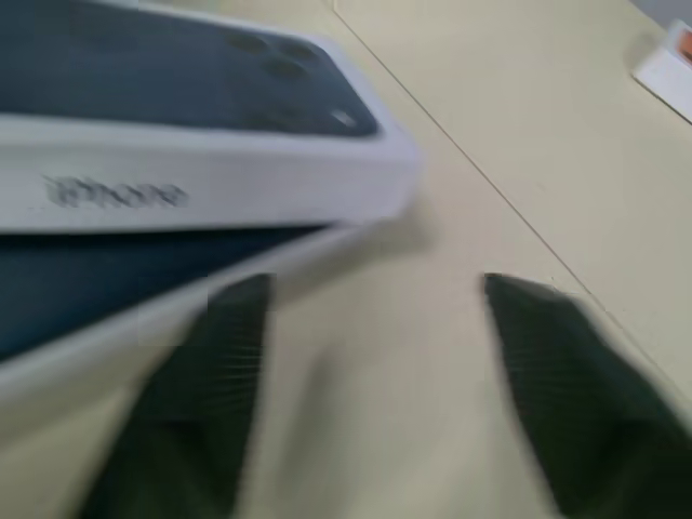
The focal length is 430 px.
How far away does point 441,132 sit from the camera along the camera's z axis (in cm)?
23.4

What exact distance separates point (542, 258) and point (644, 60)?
12.35 inches

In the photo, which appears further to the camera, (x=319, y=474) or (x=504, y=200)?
(x=504, y=200)

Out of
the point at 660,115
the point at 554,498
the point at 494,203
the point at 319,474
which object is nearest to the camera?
the point at 554,498

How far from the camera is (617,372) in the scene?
2.56 inches

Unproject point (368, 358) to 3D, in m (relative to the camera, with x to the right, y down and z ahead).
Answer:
(0.009, 0.033, 0.141)

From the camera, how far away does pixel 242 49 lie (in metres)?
0.138

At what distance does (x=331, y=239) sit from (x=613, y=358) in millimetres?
96

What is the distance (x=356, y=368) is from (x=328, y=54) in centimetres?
11.7

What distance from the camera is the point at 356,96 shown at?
14.8cm

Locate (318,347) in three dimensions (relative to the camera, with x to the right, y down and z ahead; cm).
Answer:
(-0.7, 2.9, 13.8)

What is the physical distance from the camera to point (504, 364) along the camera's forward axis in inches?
3.54

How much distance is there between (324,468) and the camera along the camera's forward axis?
0.120 metres

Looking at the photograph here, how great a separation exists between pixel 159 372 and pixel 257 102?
86 mm

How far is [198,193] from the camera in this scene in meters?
0.107

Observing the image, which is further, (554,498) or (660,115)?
(660,115)

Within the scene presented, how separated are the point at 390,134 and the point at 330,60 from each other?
43 mm

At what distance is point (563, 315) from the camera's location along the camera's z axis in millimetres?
75

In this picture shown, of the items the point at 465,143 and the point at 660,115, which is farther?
the point at 660,115

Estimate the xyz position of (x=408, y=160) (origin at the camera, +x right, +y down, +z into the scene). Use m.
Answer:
(0.022, -0.032, 0.140)

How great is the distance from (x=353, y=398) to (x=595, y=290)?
0.476 feet

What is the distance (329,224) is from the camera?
14.0 cm

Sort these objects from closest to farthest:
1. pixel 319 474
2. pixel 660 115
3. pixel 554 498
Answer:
pixel 554 498
pixel 319 474
pixel 660 115
